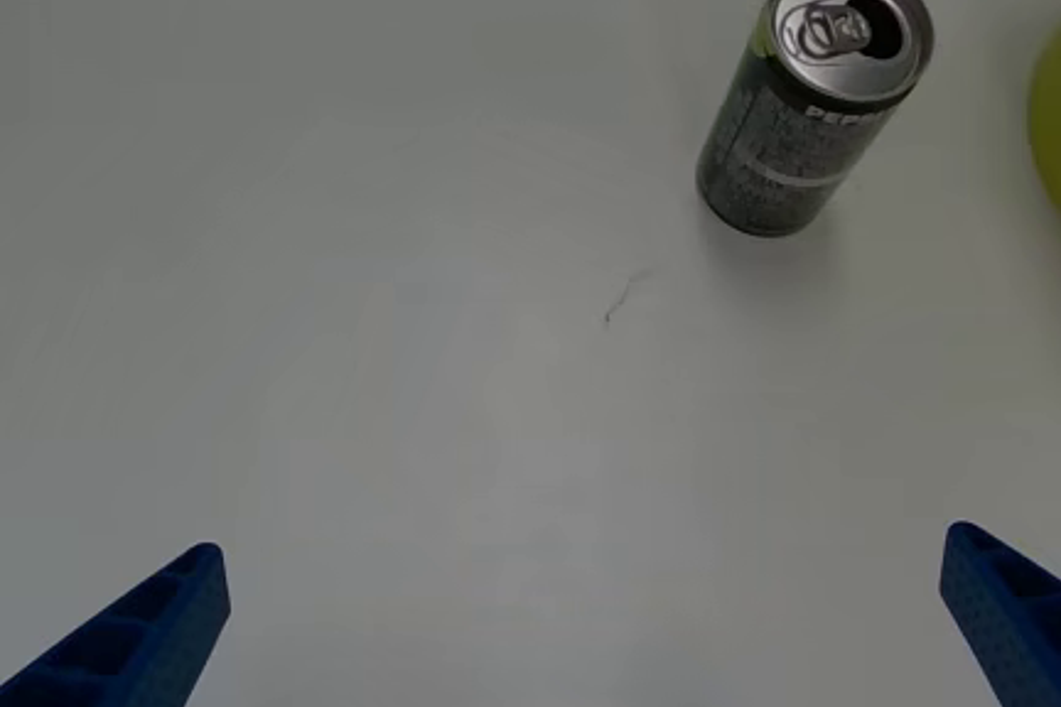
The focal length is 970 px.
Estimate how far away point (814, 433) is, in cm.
34.5
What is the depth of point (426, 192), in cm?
35.8
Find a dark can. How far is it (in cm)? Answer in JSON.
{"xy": [828, 55], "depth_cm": 28.1}
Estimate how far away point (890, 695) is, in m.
0.32
